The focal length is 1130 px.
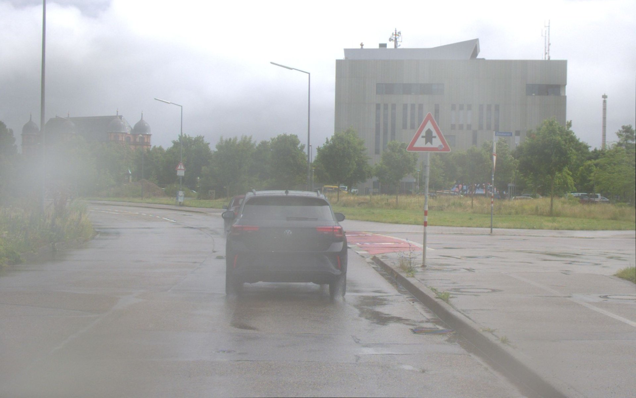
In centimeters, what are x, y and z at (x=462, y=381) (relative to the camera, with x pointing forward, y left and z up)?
(947, -122, -154)

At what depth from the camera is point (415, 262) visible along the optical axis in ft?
68.0

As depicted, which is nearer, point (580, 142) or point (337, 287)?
point (337, 287)

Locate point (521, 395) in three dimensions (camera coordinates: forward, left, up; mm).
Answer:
(8983, -1631, -1571)

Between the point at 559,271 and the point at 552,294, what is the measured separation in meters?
4.83

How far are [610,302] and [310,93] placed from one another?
8039 millimetres

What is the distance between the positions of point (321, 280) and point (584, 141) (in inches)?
2188

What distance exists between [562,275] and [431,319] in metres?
5.70

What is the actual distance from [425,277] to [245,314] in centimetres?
422

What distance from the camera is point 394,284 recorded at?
62.1ft

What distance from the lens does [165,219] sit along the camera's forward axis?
15610 millimetres

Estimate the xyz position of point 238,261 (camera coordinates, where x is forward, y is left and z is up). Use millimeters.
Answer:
(15513, 1063, -896)

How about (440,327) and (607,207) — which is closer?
(440,327)

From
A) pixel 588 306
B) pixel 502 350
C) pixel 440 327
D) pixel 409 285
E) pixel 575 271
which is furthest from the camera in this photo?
pixel 575 271

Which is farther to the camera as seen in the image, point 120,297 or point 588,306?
point 120,297

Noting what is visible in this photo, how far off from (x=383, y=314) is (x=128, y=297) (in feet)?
12.0

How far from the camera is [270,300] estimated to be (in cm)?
1562

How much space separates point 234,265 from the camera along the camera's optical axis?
15568 mm

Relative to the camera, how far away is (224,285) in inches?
609

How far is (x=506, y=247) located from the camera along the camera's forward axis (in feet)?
68.4

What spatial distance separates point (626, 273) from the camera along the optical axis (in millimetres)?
19319

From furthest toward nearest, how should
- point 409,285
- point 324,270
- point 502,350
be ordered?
point 409,285
point 324,270
point 502,350

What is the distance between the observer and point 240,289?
1560cm
